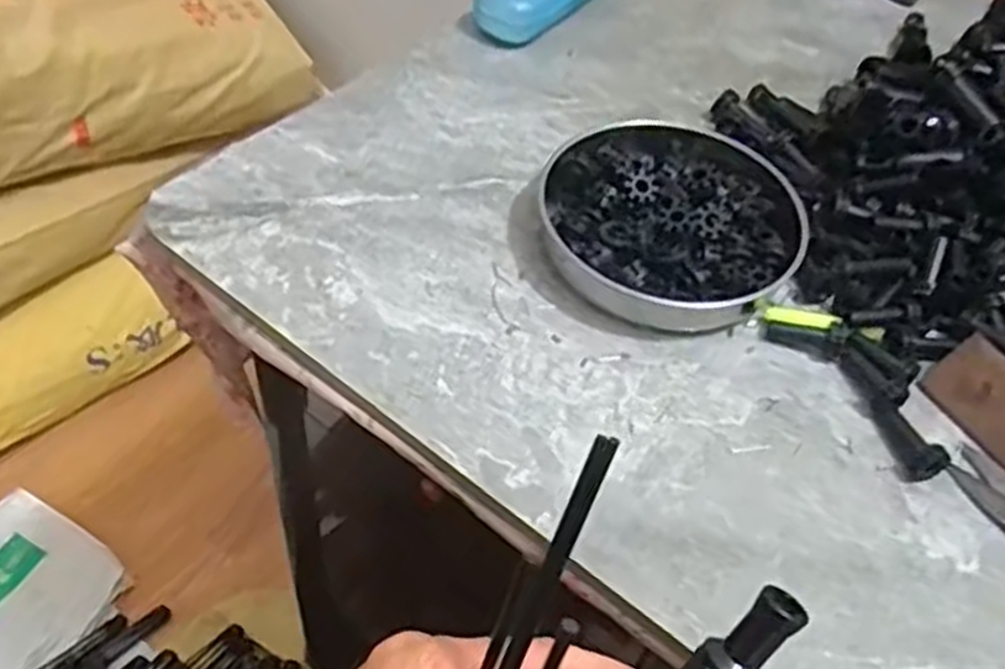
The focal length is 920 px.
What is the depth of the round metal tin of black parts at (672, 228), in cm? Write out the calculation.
Edge pixels: (539, 226), (809, 226)
Real span ≈ 14.5 cm
Apparent span = 809 - 539 = 270 px
Depth = focal length × real span / apparent span = 920 × 14.5 / 270 = 49.4 cm
